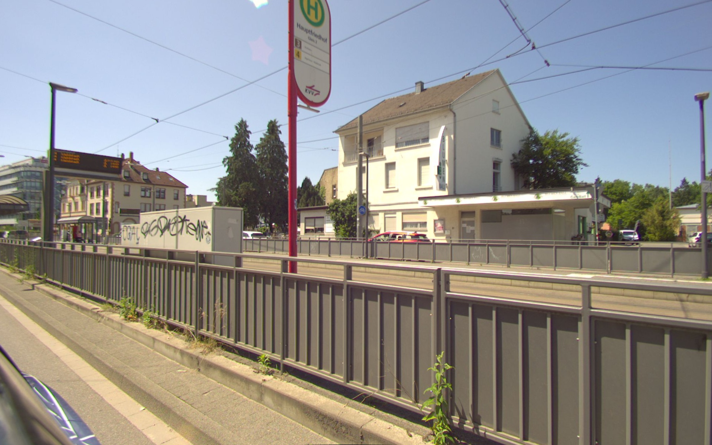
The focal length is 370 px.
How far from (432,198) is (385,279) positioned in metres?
13.5

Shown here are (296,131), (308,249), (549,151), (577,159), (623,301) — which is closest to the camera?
(296,131)

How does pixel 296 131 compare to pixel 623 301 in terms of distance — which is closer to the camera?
pixel 296 131

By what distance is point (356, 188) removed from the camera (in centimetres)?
3150

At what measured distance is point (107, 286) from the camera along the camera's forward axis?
5709mm

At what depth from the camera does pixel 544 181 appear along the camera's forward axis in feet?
95.3

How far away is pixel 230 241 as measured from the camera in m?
4.00

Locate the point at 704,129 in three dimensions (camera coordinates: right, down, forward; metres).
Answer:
(9.07, -2.27, 9.46)

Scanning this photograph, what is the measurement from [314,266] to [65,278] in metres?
8.64

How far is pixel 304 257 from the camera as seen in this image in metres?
18.5

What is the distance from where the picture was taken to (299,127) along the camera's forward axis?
11.1 ft

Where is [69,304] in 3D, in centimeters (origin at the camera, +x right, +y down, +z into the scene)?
(-484, 139, 636)

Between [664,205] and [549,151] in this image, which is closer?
[549,151]

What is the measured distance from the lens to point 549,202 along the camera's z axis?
2186 centimetres

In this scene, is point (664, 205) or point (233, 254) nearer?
point (233, 254)

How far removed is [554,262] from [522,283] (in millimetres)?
2757

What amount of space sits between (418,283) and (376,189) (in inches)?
770

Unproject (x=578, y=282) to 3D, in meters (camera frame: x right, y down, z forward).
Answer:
(5.51, 1.43, 8.96)

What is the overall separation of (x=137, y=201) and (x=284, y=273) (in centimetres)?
7374

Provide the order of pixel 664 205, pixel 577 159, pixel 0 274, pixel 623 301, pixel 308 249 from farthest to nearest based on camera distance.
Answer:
pixel 664 205
pixel 577 159
pixel 308 249
pixel 0 274
pixel 623 301

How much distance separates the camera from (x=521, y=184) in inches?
1234

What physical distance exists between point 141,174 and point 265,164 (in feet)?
133

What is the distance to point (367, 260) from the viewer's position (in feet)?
53.7
